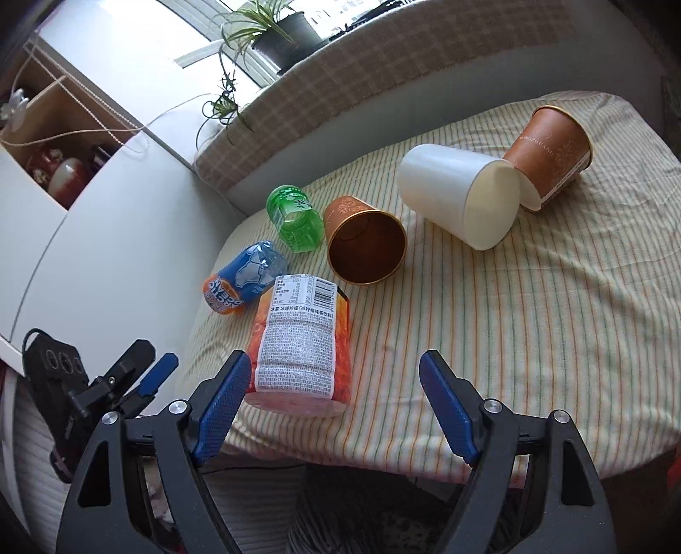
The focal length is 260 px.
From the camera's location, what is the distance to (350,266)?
0.823ft

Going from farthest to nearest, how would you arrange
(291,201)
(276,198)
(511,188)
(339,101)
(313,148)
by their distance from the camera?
(313,148), (339,101), (276,198), (291,201), (511,188)

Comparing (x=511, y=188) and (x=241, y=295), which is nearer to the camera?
(x=511, y=188)

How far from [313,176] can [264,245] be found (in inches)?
12.33

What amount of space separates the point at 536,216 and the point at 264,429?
32.1cm

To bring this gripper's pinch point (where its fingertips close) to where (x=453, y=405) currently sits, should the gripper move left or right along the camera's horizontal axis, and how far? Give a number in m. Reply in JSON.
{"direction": "right", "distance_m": 0.038}

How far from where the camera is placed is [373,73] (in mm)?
340

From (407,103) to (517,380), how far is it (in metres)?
0.455

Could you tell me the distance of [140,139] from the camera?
0.462 meters

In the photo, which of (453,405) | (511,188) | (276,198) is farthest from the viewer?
(276,198)

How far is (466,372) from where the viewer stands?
0.154 meters

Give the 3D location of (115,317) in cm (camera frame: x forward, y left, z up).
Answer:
(40.4, 46.3, -7.3)

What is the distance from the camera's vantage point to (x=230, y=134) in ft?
1.612

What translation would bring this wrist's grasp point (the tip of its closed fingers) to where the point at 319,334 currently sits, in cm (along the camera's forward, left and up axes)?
(4.2, 1.2, 0.2)

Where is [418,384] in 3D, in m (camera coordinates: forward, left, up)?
(0.171, -0.059, -0.072)

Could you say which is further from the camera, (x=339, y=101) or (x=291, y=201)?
(x=339, y=101)

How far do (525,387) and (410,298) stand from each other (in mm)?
119

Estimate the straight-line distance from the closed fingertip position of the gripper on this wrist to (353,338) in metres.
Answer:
0.101

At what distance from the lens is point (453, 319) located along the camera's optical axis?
0.180 metres

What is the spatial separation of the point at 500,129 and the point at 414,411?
0.327 meters

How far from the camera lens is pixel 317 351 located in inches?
6.44

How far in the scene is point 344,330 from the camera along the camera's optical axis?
193mm

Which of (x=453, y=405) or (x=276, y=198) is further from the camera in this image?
(x=276, y=198)

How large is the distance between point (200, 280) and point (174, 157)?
34.7 cm

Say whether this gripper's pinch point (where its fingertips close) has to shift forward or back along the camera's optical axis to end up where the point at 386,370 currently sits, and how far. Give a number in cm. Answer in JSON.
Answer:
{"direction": "forward", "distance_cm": 6.3}

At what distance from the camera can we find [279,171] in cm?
56.9

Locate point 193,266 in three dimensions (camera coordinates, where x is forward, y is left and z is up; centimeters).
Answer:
(58.0, 35.1, 4.2)
